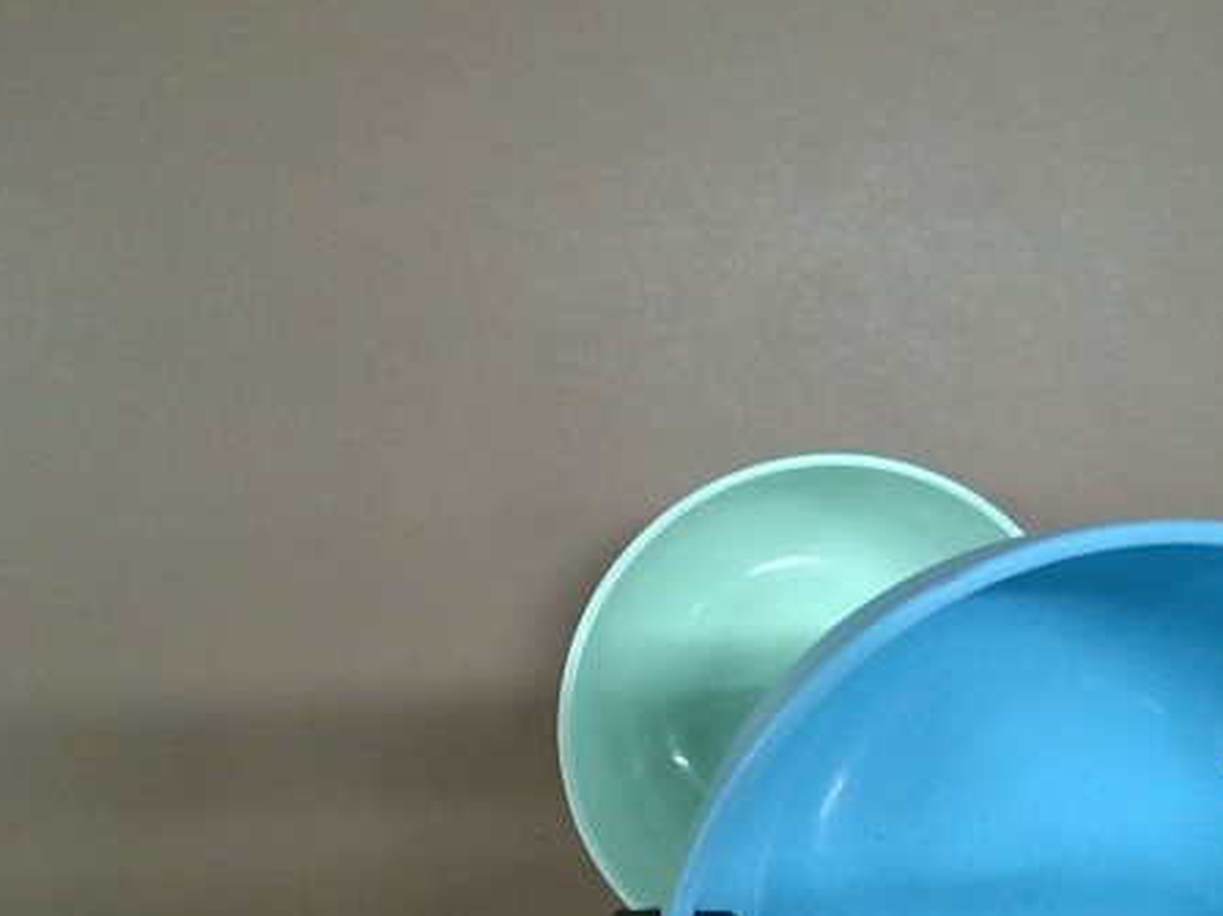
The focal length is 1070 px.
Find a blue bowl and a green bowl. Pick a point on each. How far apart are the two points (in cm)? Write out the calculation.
Blue bowl: at (1150, 821), depth: about 17.3 cm
Green bowl: at (760, 560), depth: about 28.9 cm
Gap in the image plane: about 7.5 cm
Depth gap = 28.9 - 17.3 = 11.6 cm
Straight-line distance = sqrt(gap in the image plane^2 + depth gap^2) = sqrt(7.5^2 + 11.6^2) = 13.8 cm
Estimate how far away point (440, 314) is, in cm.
29.5
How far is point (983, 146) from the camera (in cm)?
30.3
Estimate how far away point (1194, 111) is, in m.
0.308
